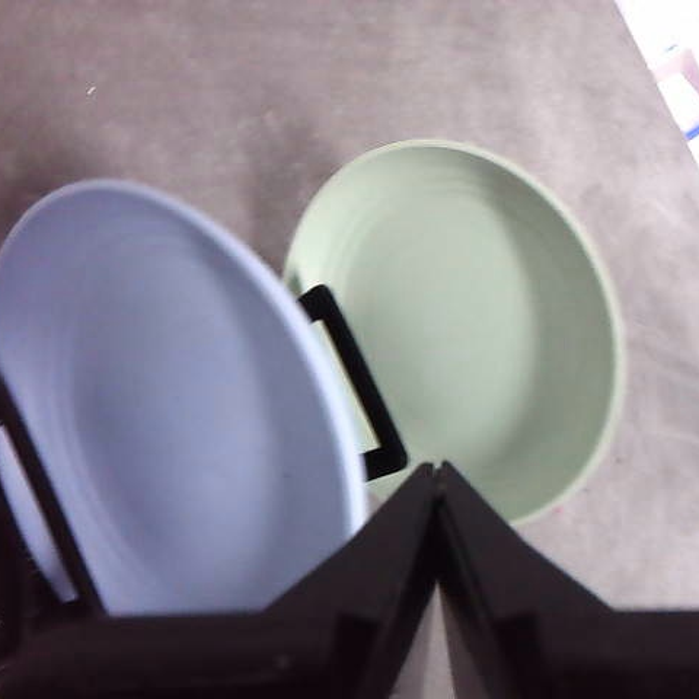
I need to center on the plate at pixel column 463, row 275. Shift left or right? right
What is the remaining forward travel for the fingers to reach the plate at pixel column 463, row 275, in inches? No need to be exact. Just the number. 9
